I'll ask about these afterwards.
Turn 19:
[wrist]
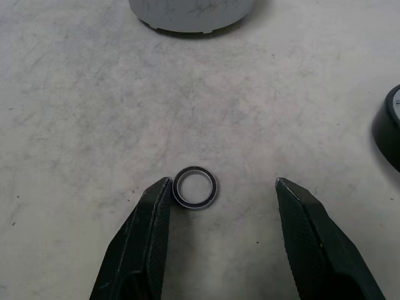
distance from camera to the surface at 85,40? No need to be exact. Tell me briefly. Roughly 0.16 meters.
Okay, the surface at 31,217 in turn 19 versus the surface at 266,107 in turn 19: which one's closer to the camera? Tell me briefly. The surface at 31,217 in turn 19, it seems.
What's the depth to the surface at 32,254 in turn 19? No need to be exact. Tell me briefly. Around 0.10 meters.
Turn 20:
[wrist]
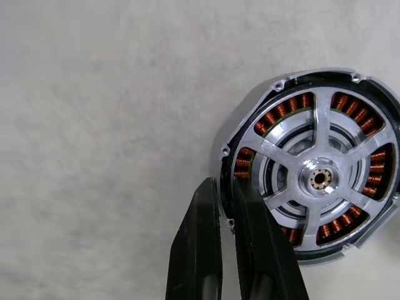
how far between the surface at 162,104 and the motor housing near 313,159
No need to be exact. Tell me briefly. Just about 0.07 meters.
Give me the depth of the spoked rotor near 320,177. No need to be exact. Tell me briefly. Looks like 0.10 meters.
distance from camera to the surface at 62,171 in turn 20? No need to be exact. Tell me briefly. Roughly 0.12 meters from the viewpoint.
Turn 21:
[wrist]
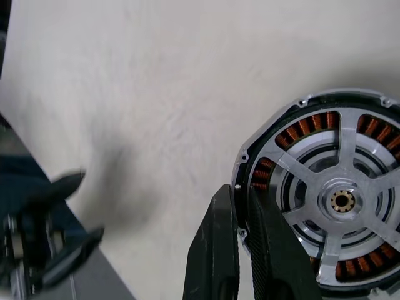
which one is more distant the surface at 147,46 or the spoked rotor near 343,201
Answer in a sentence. I'd go with the surface at 147,46.
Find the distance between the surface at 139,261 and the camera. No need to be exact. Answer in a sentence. It's 0.22 meters away.
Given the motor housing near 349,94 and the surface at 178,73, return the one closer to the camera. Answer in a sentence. The motor housing near 349,94 is nearer.
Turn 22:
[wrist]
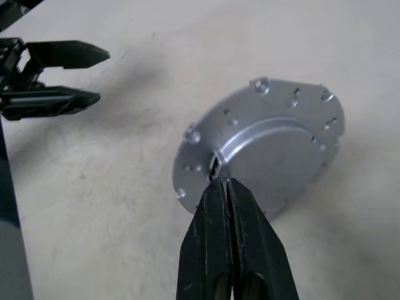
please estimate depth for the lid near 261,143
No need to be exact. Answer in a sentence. The camera is 0.10 meters from the lid near 261,143.
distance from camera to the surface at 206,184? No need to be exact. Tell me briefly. 0.11 meters, roughly.
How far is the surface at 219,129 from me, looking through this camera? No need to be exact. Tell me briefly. 0.10 meters from the camera.
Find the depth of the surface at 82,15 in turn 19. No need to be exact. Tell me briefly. Around 0.17 meters.
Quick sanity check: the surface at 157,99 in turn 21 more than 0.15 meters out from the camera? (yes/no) yes
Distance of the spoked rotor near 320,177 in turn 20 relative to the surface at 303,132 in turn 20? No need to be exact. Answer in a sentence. They're about 0.02 meters apart.
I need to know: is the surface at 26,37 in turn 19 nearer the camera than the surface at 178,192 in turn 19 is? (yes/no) no
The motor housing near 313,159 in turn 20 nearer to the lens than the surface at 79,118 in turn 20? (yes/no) yes
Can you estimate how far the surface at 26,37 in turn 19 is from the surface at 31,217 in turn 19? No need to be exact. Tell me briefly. Roughly 0.13 meters in a straight line.
